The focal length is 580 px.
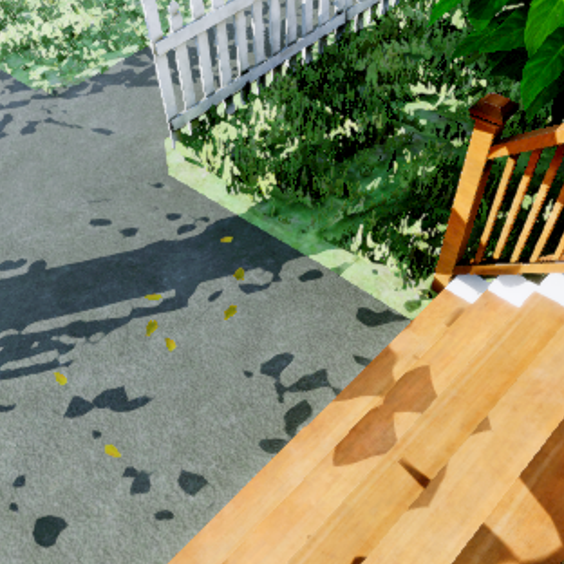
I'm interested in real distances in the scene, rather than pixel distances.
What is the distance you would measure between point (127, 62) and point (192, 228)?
7.90ft

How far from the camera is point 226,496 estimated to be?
2.59 meters

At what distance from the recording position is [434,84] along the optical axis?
4.69m

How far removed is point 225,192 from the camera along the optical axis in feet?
13.3

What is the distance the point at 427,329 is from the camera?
3.01 m

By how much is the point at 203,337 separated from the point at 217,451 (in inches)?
27.3

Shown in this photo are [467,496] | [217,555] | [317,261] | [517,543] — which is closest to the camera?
[517,543]

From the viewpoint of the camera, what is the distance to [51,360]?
314 centimetres

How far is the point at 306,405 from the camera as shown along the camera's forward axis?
2880 millimetres

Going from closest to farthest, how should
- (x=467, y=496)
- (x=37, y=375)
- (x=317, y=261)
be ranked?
1. (x=467, y=496)
2. (x=37, y=375)
3. (x=317, y=261)

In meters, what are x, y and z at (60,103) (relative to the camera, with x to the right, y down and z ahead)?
(-1.94, -1.53, 4.93)

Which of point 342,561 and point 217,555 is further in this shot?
point 217,555

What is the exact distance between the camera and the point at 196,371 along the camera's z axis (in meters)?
3.03

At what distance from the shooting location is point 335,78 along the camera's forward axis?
16.2 ft

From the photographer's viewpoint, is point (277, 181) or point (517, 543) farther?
point (277, 181)

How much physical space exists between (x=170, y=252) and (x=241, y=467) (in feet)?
5.07

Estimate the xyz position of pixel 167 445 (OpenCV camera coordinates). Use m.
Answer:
(-0.57, 0.81, 2.76)

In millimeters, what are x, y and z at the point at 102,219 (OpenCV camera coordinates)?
(-1264, -424, 3936)

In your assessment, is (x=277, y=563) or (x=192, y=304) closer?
(x=277, y=563)

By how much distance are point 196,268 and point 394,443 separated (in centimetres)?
168

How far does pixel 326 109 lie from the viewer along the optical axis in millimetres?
4424

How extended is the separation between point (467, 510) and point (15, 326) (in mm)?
2654

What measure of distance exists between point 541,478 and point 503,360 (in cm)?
71
